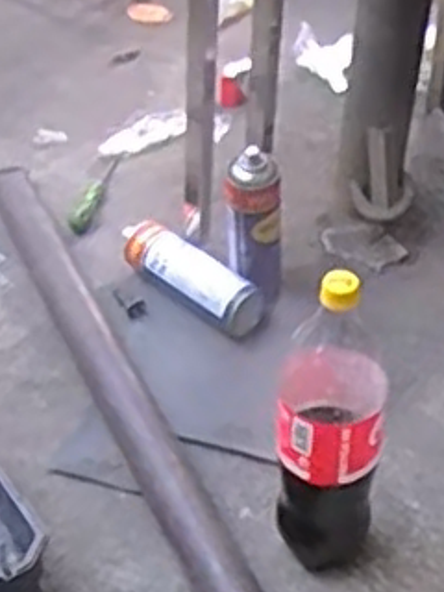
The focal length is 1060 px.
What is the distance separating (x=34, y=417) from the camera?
3.936 ft

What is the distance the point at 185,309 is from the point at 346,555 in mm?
412

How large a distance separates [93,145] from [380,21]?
0.539m

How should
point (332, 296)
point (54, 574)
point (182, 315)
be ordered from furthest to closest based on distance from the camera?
point (182, 315) → point (54, 574) → point (332, 296)

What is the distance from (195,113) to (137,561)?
57.6 cm

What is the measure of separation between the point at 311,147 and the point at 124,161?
28.2 centimetres

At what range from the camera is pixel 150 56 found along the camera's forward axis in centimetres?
184.4

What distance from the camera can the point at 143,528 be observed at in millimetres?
1059

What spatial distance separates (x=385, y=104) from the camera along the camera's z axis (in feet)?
4.399

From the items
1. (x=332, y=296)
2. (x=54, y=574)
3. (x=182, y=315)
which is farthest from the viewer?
(x=182, y=315)

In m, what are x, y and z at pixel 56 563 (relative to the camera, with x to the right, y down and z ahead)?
(-0.167, 0.269, 1.045)

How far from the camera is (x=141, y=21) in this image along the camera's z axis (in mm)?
1916

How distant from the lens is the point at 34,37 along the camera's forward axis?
6.108 ft

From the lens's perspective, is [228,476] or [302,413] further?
[228,476]

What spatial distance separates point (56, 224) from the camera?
4.626 ft

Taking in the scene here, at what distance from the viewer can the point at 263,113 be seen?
1319 millimetres

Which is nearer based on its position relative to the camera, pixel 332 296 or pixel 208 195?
pixel 332 296

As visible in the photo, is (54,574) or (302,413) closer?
(302,413)

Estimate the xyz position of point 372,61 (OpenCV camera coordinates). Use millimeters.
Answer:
(180, -278, 1287)

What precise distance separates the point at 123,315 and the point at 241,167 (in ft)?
0.813

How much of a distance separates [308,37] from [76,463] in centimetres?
94.6

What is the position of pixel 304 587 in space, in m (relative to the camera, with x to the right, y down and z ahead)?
(0.080, 0.284, 1.011)

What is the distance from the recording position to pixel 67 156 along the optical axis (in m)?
1.594
